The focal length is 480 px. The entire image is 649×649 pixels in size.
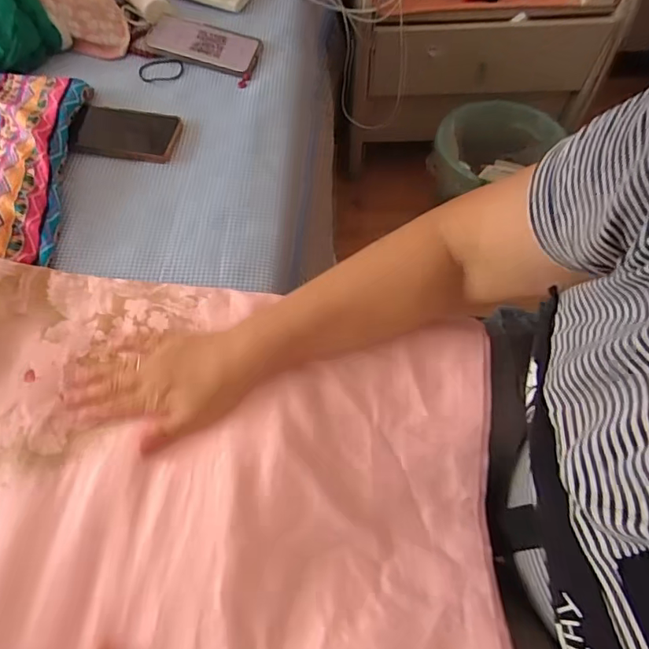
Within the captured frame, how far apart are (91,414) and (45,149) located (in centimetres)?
33.0

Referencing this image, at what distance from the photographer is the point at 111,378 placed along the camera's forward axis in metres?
0.444

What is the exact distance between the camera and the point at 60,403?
1.436ft

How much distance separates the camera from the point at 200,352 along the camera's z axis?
436mm

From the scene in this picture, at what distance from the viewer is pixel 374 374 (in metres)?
0.457

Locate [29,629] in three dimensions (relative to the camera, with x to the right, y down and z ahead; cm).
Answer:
(-21.5, 22.0, 35.2)

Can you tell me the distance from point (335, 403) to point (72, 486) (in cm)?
23.7

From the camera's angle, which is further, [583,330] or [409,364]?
[409,364]

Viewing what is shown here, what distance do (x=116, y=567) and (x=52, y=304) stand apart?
259mm

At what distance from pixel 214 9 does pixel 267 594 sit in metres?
0.795

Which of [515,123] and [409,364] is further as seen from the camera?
[515,123]

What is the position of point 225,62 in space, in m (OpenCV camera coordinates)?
(-0.146, -0.384, 0.676)

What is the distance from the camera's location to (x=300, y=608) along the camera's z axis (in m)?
0.385

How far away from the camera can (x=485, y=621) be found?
390 mm

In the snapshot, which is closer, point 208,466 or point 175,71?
point 208,466

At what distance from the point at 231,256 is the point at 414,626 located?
1.275 ft

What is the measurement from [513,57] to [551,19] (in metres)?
0.086

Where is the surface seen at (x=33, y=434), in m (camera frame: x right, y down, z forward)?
(-0.259, 0.097, 0.419)

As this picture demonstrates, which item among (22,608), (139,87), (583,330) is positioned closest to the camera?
(583,330)

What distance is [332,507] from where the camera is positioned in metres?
0.421

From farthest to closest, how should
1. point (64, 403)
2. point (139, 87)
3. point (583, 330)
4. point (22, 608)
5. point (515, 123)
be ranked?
point (515, 123)
point (139, 87)
point (64, 403)
point (22, 608)
point (583, 330)

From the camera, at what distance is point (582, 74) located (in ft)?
3.278

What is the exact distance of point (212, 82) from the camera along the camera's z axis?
66.6cm
